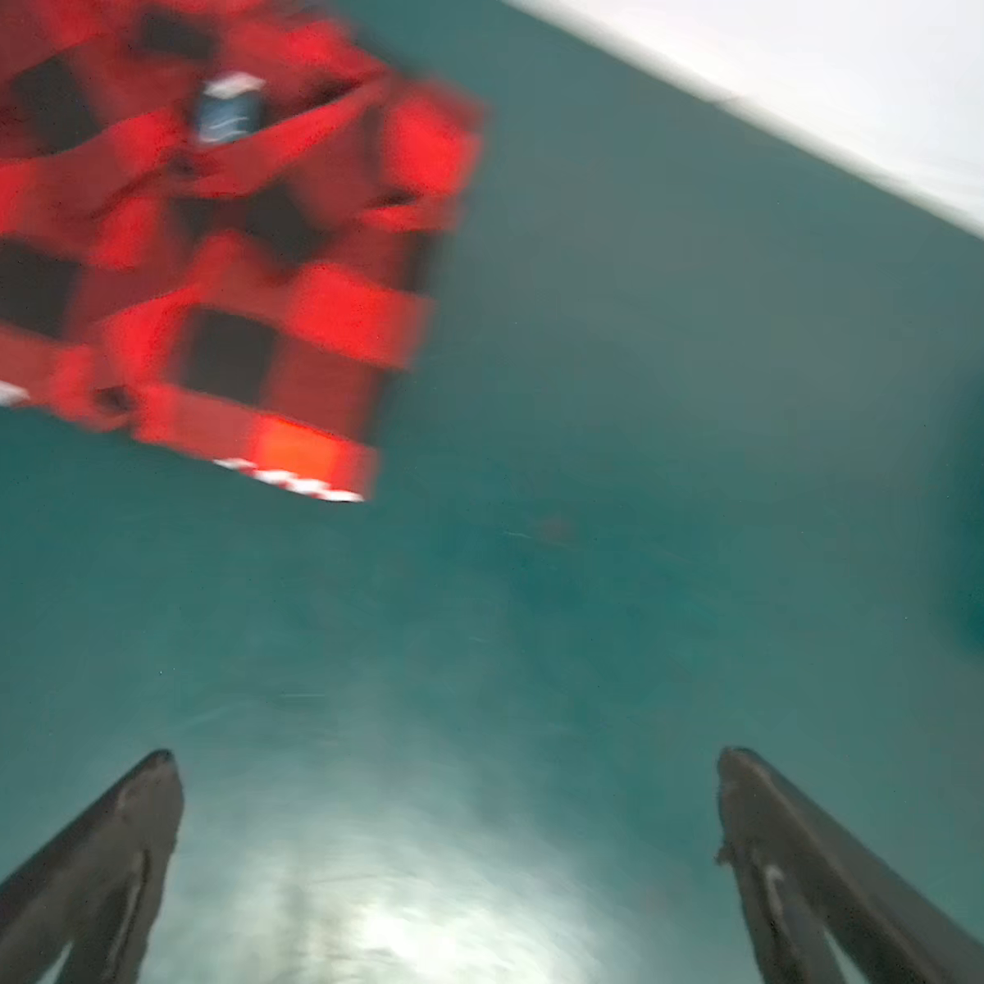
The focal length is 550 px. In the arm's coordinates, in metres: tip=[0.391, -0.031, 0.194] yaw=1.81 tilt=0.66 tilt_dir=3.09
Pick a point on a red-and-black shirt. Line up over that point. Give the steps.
Red-and-black shirt: at (112, 255)
Where the gripper would land: (363, 655)
Offset right in the picture ≈ -0.109 m
Offset up in the picture ≈ 0.159 m
Picture right, in the arm's axes = (cos(yaw), sin(yaw)) = (cos(1.81), sin(1.81)) = (-0.237, 0.972)
Picture up, in the arm's axes = (-sin(yaw), cos(yaw)) = (-0.972, -0.237)
Move = offset right × picture right + offset up × picture up = -0.109 × (-0.237, 0.972) + 0.159 × (-0.972, -0.237) = (-0.129, -0.144) m
Target = tip + move = (0.391, -0.031) + (-0.129, -0.144) = (0.262, -0.175) m
Length of the move = √((-0.129)² + (-0.144)²) = 0.193 m
Already lined up (within 0.02 m)? 0.193 ≥ 0.02, so no
